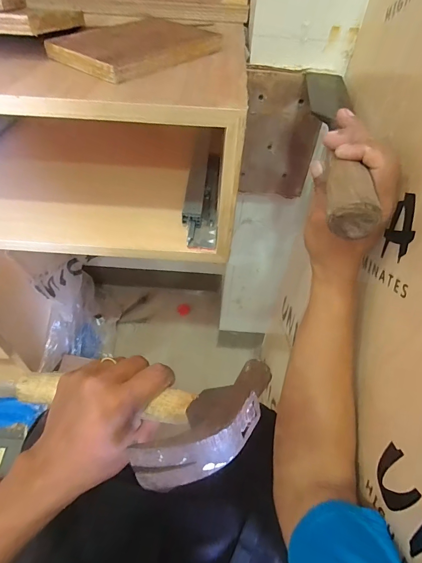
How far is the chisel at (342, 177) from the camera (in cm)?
35.6
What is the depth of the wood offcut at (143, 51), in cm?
42.6
